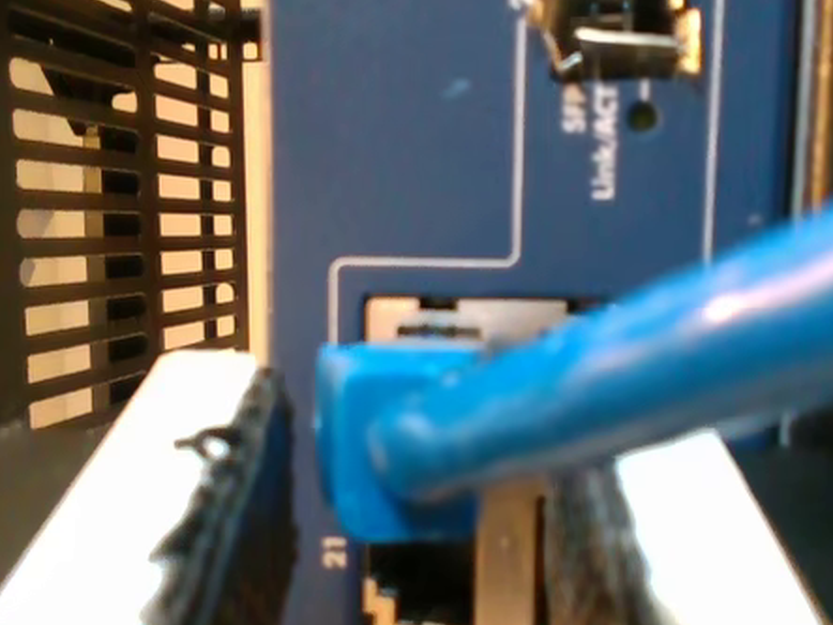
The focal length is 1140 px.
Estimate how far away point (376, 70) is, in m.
0.09
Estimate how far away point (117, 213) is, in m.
0.38
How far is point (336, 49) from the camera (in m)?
0.10
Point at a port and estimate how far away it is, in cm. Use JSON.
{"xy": [612, 14], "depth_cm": 8.9}
